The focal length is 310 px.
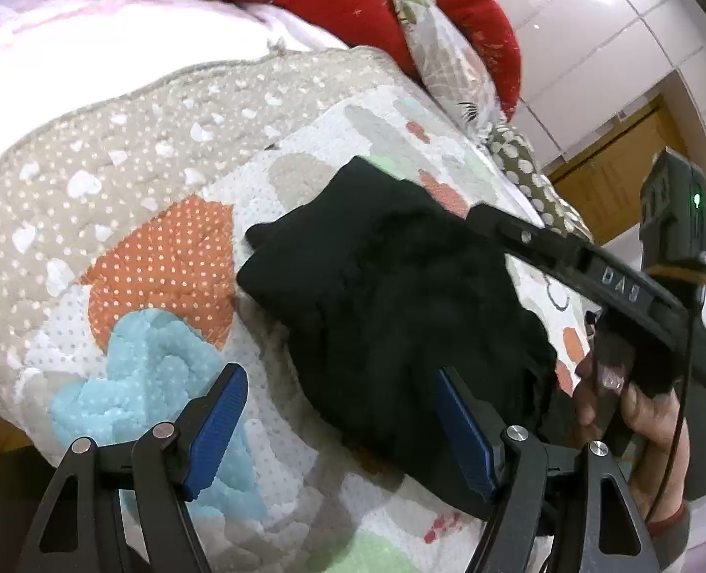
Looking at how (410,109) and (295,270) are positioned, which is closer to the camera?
(295,270)

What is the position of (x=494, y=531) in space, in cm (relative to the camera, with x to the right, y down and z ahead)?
(2.9, 4.7, 4.1)

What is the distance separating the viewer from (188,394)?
0.345 feet

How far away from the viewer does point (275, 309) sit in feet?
0.424

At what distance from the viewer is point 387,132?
0.342m

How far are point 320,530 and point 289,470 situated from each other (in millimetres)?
35

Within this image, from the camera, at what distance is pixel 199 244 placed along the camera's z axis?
0.135 metres

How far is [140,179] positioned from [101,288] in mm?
63

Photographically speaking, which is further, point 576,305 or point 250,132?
point 576,305

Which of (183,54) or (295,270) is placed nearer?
(295,270)

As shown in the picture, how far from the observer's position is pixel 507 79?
687mm

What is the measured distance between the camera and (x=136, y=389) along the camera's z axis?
0.091 metres

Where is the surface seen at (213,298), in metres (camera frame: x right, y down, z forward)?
(-0.063, 0.005, 0.129)

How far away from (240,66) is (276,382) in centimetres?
26.8

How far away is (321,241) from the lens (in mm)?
147

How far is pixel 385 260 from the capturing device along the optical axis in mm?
165

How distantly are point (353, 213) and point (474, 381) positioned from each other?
0.406ft

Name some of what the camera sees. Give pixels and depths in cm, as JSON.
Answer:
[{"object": "big orange heart", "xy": [167, 268], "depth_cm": 11.7}]
